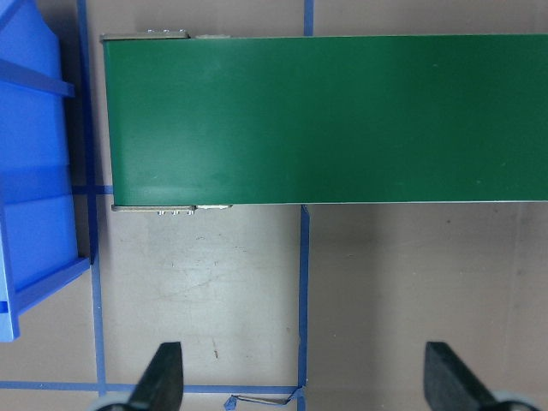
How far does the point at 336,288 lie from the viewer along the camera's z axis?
459 millimetres

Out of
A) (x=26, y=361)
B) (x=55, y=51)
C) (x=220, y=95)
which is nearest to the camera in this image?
(x=220, y=95)

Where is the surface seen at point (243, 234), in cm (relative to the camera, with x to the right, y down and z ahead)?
(-3.7, 3.1, 45.2)

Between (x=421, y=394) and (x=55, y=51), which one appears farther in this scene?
(x=421, y=394)

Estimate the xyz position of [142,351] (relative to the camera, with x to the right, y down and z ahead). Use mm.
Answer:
(-159, 172, 473)

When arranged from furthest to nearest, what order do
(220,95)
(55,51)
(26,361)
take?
(26,361) → (55,51) → (220,95)

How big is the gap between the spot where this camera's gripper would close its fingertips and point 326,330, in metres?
0.322

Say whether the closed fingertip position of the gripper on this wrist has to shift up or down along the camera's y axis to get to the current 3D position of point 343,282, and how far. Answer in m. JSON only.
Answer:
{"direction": "down", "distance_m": 0.030}

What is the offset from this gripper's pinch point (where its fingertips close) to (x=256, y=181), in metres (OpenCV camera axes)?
(-0.031, -0.081, 0.214)

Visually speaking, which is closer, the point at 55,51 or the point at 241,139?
the point at 241,139

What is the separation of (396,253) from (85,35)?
16.38 inches

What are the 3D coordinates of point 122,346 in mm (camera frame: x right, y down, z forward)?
(-184, 166, 472)

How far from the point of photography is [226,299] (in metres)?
0.463

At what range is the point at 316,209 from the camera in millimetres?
447

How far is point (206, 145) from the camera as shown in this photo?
371 millimetres

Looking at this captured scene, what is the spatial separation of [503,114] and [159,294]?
405 mm

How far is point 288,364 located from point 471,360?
217 millimetres

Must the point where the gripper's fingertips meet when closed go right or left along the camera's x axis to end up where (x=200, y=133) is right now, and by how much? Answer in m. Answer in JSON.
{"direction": "left", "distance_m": 0.083}

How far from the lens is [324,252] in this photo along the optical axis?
1.488ft

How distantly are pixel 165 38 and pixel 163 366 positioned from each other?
1.027ft

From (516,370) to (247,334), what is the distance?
1.063ft

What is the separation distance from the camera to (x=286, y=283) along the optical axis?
0.459 m

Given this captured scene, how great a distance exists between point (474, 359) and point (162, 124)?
43.9cm

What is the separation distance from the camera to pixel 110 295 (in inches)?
18.26

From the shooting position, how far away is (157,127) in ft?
1.212

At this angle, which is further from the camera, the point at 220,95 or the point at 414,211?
the point at 414,211

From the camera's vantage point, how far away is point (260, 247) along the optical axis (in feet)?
1.489
